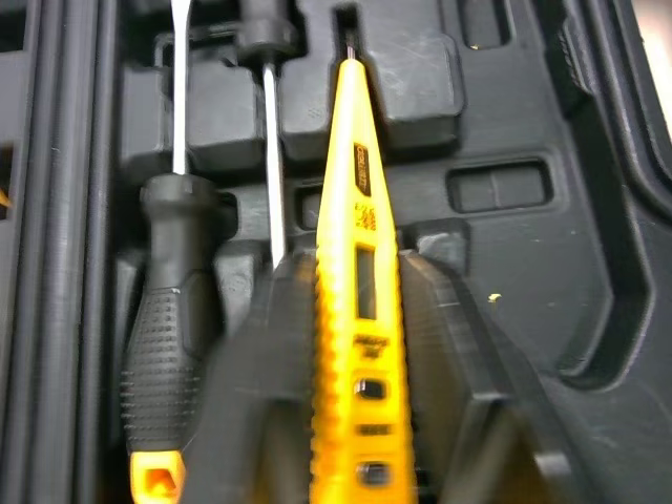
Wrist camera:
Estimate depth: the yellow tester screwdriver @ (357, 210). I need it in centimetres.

Estimated at 9.7 cm.

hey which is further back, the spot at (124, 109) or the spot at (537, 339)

The spot at (124, 109), by depth.

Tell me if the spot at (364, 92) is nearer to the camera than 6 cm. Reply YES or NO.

NO

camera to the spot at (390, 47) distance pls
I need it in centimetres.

That's 11.6 cm.

